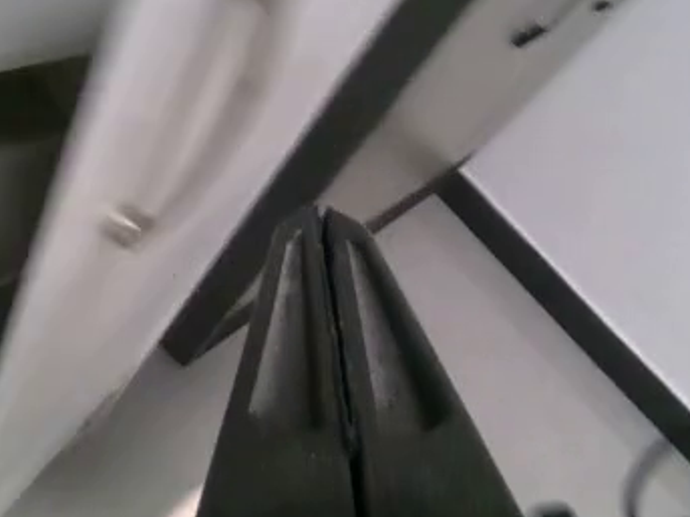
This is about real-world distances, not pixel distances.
The spot at pixel x=89, y=467 lies at a distance from the spot at pixel x=600, y=320 of about 1.05m.
From the viewpoint of this photo, the spot at pixel x=600, y=320 is 1.39m away.
Measured from the camera, the spot at pixel x=630, y=326 is 1.37m away.
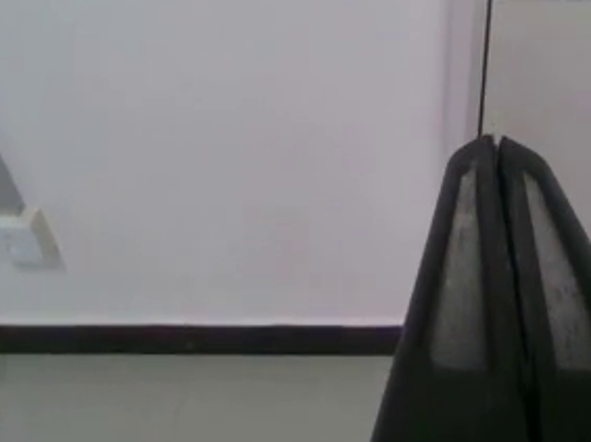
The spot at pixel x=117, y=263 lies at a distance from the spot at pixel x=224, y=430 of about 0.26m.
From the viewpoint of this photo, the spot at pixel x=117, y=263 is 0.91m away.
Measured from the camera, the spot at pixel x=548, y=3 is 0.35m away.
